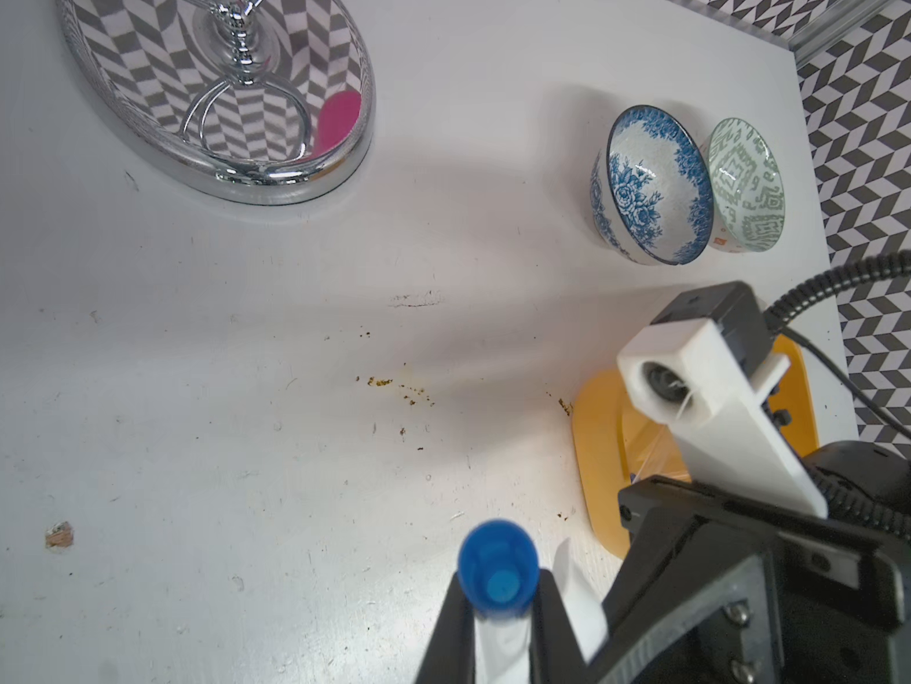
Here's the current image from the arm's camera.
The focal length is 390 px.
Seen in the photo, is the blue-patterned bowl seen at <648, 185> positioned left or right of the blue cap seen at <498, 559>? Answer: right
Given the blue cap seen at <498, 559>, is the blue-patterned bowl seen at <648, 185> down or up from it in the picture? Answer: up
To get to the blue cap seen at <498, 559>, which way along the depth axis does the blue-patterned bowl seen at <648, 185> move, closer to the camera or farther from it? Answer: closer
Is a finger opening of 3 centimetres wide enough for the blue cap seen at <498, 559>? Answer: yep
